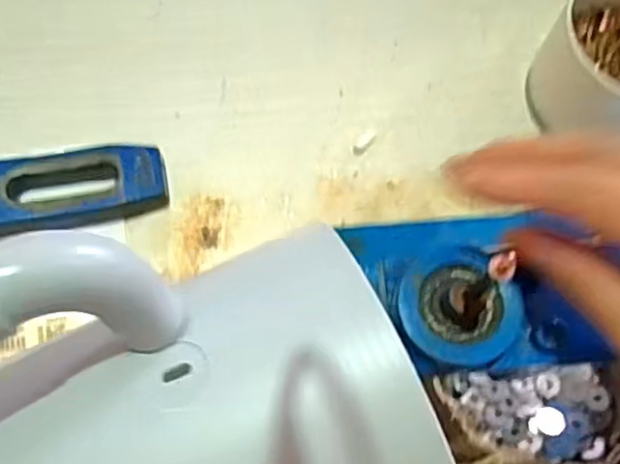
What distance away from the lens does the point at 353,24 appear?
0.550 m

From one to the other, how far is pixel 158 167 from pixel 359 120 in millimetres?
154

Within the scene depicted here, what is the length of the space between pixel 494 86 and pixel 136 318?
0.394 metres

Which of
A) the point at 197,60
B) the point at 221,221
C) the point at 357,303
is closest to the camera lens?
the point at 357,303

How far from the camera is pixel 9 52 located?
52.6 centimetres

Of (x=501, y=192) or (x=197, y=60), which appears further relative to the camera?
(x=197, y=60)

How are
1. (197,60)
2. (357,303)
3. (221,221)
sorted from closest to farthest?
(357,303) < (221,221) < (197,60)

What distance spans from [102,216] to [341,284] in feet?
0.924

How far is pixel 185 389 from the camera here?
22.2 centimetres

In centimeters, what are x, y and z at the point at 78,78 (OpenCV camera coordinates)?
(-18.0, -11.8, 52.3)

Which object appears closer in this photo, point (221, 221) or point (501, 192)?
point (501, 192)

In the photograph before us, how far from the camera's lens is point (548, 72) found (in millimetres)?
504

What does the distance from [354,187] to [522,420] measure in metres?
0.195

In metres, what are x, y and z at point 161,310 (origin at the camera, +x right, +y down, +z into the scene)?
(-0.052, 0.027, 0.227)

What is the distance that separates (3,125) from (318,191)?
0.242 meters

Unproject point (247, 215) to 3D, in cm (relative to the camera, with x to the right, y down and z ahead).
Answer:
(-4.7, -1.1, 48.7)

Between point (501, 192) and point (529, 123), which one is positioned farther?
point (529, 123)

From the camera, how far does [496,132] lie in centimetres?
51.9

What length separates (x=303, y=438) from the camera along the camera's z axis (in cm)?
21.2

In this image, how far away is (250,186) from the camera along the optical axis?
496 mm

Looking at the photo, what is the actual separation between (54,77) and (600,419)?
44.9 centimetres

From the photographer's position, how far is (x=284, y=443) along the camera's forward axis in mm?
211

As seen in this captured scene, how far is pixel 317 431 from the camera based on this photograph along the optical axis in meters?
0.213
